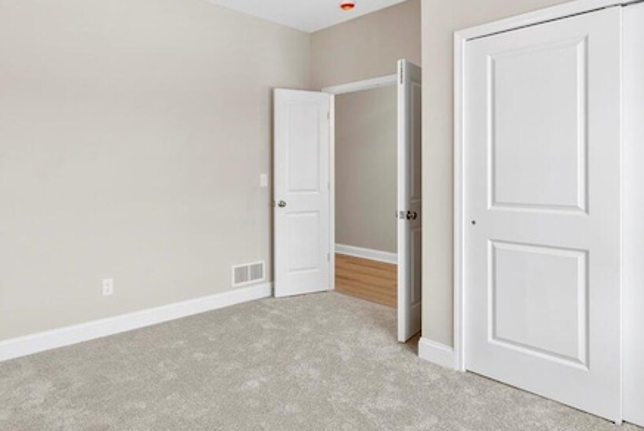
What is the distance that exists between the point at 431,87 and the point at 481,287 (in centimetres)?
128

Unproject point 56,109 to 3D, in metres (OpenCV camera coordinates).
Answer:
(-1.86, -0.74, 2.89)

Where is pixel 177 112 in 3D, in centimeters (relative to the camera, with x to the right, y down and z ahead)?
(-123, -87, 359)

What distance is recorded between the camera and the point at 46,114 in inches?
112

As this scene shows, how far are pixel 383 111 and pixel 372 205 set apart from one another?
4.55ft

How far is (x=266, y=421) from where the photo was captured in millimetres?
2196

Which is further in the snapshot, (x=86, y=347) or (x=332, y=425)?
(x=86, y=347)

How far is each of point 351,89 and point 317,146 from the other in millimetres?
678

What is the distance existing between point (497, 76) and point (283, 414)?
7.20 feet

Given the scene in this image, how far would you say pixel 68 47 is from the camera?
2.92 metres

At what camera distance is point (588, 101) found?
2.34m

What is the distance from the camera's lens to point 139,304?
3.44 m

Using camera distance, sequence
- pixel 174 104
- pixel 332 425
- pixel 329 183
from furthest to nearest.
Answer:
pixel 329 183 > pixel 174 104 > pixel 332 425

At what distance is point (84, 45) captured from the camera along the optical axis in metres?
3.00

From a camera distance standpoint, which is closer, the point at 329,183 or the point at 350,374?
the point at 350,374

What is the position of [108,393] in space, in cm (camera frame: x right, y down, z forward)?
(-119, 98, 239)

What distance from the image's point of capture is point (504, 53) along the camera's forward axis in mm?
2594

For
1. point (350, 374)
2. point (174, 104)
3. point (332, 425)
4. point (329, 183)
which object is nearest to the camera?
point (332, 425)

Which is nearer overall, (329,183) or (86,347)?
(86,347)

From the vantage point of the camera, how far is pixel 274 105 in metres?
4.26

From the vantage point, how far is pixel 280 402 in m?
2.38

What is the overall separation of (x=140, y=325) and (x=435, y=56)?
9.60 ft

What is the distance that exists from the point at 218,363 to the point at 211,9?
295 cm
